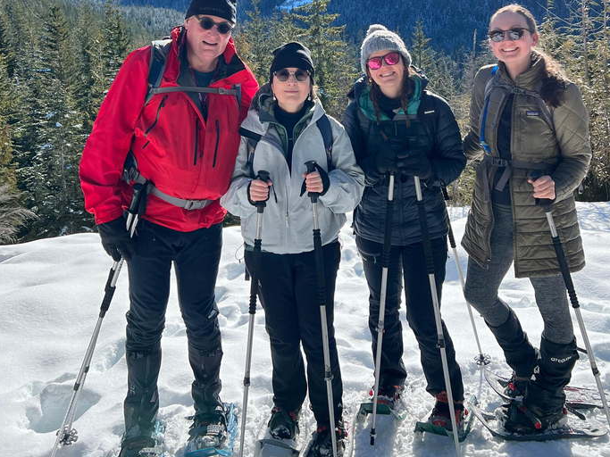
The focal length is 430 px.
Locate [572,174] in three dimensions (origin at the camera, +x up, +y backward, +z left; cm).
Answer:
(31, -252, -155)

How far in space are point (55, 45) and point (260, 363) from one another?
1550 inches

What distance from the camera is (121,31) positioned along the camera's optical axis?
103ft

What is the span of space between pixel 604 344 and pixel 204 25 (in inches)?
158

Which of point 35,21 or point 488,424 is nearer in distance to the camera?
point 488,424

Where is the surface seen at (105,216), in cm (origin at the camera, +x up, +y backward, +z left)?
(7, -255, 119)

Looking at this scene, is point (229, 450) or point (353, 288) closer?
point (229, 450)

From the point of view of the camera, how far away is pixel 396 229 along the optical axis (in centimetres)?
285

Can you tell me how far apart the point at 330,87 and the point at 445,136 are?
22715 mm

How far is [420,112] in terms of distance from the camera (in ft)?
9.05

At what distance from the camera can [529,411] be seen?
9.43 feet

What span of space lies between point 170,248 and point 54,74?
36.9 meters

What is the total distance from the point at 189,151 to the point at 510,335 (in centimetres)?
253

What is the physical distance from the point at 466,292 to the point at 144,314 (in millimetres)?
2206

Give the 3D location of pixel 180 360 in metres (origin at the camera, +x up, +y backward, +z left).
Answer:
(-1.18, -3.81, 1.11)

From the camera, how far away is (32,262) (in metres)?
6.33

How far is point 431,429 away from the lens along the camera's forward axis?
2852 millimetres

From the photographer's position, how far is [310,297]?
2.68m

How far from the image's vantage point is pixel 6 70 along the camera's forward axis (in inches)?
1460

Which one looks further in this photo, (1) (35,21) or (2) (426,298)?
(1) (35,21)

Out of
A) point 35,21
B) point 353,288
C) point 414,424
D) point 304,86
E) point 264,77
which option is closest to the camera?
point 304,86

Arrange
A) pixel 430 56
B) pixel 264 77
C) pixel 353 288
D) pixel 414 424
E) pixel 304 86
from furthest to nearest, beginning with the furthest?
1. pixel 430 56
2. pixel 264 77
3. pixel 353 288
4. pixel 414 424
5. pixel 304 86

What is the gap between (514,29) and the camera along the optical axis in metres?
2.52
